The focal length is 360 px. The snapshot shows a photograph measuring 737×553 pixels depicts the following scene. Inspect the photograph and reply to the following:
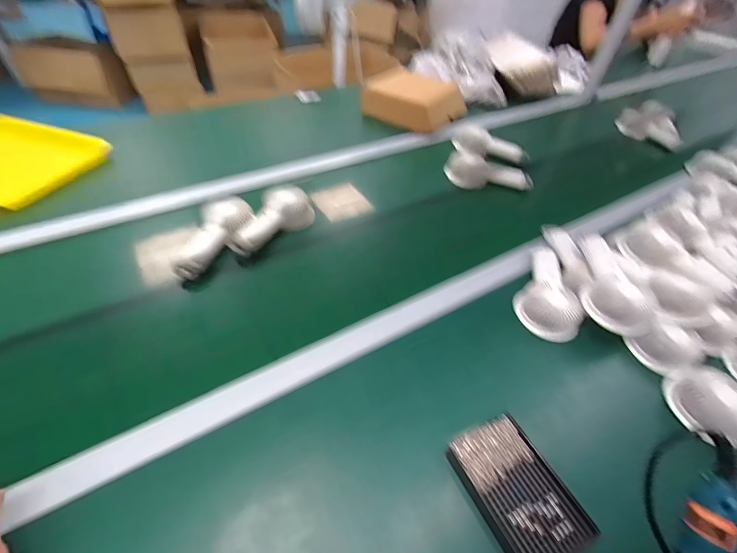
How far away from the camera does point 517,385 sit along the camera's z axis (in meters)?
0.49

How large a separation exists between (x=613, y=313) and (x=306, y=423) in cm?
45.2

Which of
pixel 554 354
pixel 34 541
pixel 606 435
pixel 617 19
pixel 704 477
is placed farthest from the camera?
pixel 617 19

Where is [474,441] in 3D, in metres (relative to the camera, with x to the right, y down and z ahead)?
(0.119, 0.186, 0.399)

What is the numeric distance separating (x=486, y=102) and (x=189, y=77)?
6.223ft

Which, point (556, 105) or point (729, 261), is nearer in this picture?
point (729, 261)

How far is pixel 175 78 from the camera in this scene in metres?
2.10

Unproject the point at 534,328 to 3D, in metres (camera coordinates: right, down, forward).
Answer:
(0.246, 0.076, 0.527)

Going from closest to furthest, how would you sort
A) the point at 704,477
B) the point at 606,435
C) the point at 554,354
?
1. the point at 704,477
2. the point at 606,435
3. the point at 554,354

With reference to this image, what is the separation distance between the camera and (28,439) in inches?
28.25

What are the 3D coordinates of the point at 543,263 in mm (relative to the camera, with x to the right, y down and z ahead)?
(290, -21, 589)

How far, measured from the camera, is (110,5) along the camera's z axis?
1.82 m

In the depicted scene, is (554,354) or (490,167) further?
(490,167)

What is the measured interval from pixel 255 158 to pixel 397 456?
1.77m

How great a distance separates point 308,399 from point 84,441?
1.967 ft

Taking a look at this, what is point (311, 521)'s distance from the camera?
0.46m

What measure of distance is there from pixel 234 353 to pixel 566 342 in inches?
20.44

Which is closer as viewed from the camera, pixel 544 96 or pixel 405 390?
pixel 405 390

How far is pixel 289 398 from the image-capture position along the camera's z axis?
1.683 ft

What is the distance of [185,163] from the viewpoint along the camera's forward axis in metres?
1.95

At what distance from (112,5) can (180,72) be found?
1.268 feet

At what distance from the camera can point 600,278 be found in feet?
1.74

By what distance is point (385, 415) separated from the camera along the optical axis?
499mm
